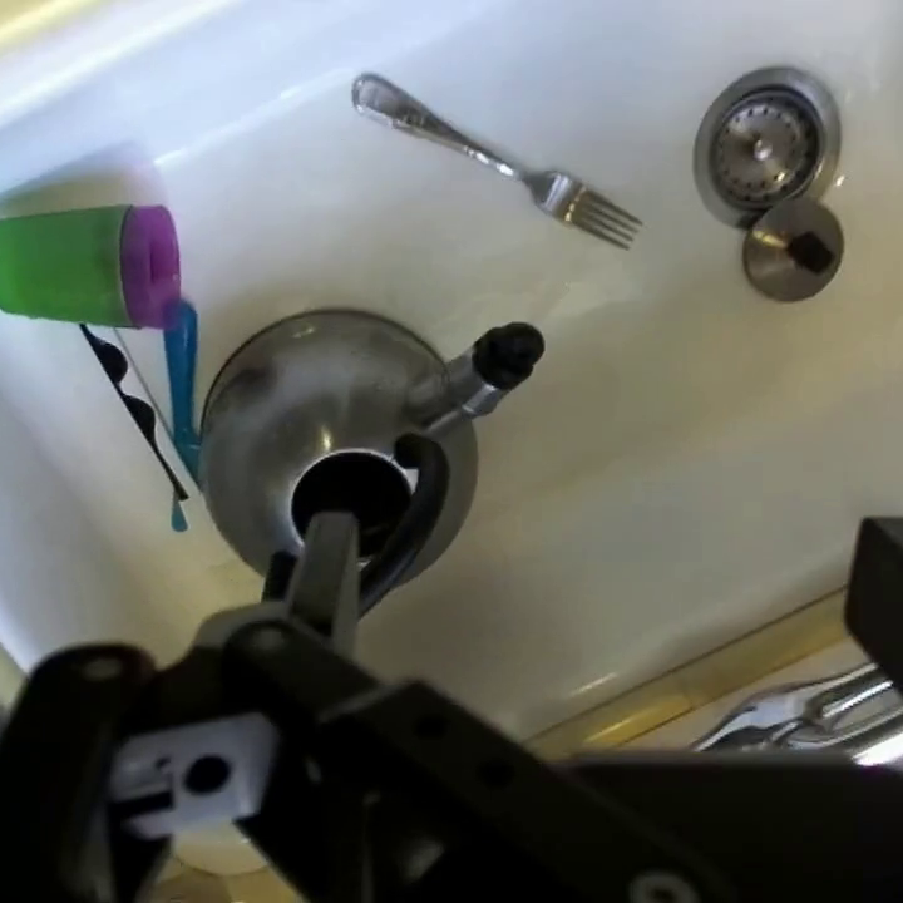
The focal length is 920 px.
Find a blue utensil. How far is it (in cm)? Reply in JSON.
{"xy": [181, 375], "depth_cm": 64.0}
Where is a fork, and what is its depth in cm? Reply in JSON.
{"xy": [484, 158], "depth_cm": 62.1}
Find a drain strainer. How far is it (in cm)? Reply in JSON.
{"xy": [764, 147], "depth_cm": 65.1}
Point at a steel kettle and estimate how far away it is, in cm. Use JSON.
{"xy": [271, 403], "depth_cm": 58.6}
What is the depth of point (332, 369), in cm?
59.7
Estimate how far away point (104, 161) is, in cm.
58.1
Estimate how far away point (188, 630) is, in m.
0.712
